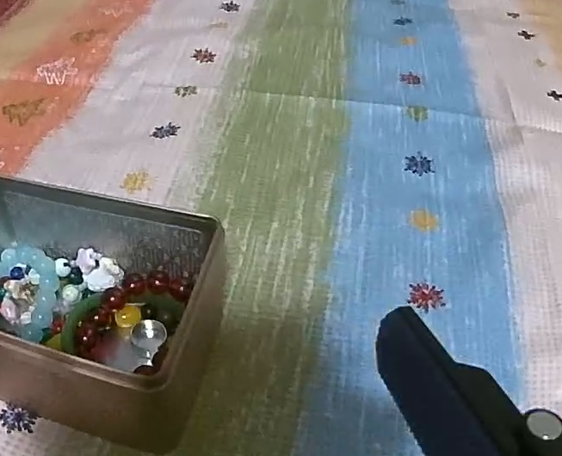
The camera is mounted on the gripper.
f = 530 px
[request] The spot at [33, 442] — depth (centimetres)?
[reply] Roughly 21.8 centimeters.
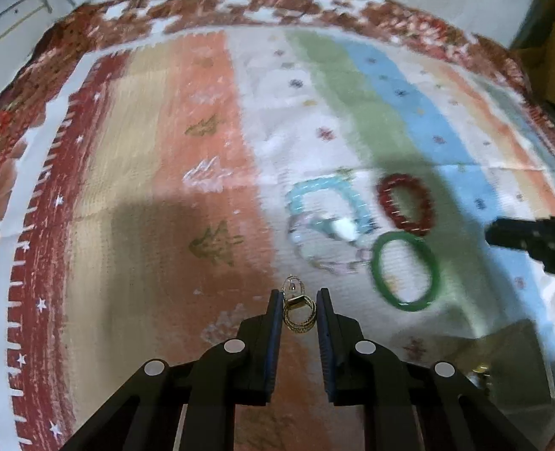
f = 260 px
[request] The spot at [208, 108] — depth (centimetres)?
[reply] Roughly 27.6 centimeters.
